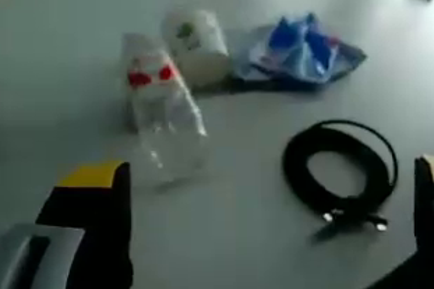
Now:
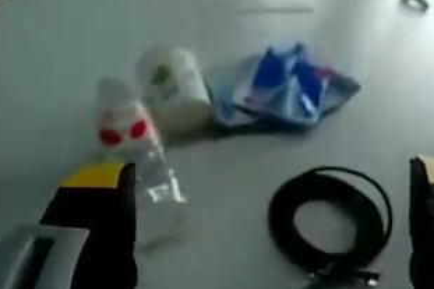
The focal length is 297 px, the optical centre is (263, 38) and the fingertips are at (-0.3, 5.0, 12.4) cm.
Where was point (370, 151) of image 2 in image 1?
[377, 114]
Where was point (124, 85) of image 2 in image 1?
[148, 40]
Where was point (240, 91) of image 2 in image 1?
[256, 51]
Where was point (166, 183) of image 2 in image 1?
[191, 120]
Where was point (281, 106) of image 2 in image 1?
[295, 65]
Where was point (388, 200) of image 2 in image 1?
[394, 153]
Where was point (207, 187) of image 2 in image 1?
[225, 134]
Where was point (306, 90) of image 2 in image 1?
[316, 55]
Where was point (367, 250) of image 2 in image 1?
[376, 195]
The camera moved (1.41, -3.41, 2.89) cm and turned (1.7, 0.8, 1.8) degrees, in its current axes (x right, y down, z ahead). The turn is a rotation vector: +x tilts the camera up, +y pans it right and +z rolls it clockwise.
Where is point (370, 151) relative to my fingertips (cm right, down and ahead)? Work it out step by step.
In image 1: (377, 114)
Lens distortion: too large to triangulate
Depth by eye: about 32.7 cm
Right of the camera: about 13.0 cm
Down from the camera: about 13.8 cm
Offset = (right, down, depth) - fingertips = (13.0, 13.8, 32.7) - (-0.3, 5.0, 12.4) = (13.3, 8.8, 20.3) cm
Would the fingertips close on that exact spot? no
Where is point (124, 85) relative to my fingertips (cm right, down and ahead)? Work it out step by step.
In image 1: (148, 40)
Lens distortion: too large to triangulate
Depth by eye: about 28.1 cm
Right of the camera: about -14.4 cm
Down from the camera: about 4.9 cm
Offset = (right, down, depth) - fingertips = (-14.4, 4.9, 28.1) - (-0.3, 5.0, 12.4) = (-14.1, -0.1, 15.7) cm
Would the fingertips close on that exact spot? no
